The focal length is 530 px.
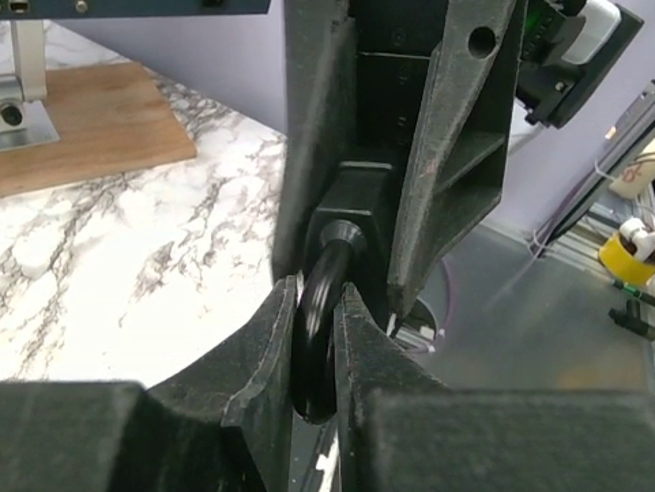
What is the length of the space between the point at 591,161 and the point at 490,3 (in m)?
0.741

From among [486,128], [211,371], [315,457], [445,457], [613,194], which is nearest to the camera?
[445,457]

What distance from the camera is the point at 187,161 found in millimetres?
791

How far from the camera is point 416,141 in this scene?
15.5 centimetres

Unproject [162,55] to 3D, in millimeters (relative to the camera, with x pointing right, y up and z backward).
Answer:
(-282, 326, -905)

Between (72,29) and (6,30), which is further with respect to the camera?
(72,29)

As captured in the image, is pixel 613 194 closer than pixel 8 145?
No

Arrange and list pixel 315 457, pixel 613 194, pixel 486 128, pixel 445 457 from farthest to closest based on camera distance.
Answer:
pixel 613 194 → pixel 315 457 → pixel 486 128 → pixel 445 457

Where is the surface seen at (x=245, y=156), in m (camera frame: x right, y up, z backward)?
(-0.128, 0.141, -0.836)

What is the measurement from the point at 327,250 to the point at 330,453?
49.4 cm

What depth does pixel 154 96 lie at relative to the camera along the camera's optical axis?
2.756ft

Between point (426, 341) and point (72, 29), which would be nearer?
point (426, 341)

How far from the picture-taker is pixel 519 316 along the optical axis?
0.797 m

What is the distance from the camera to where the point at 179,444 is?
1.82 inches

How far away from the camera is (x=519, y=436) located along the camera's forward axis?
0.032 metres

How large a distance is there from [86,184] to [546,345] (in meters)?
0.685

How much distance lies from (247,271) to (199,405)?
2.106 ft

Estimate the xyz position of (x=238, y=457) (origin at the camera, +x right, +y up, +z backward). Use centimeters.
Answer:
(-1.1, -2.5, -6.5)

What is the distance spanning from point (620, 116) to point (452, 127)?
2.355 feet

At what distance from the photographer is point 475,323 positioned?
30.04 inches

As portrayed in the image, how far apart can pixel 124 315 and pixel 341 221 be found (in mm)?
525

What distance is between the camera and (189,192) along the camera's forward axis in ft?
2.479

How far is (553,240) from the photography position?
895 millimetres
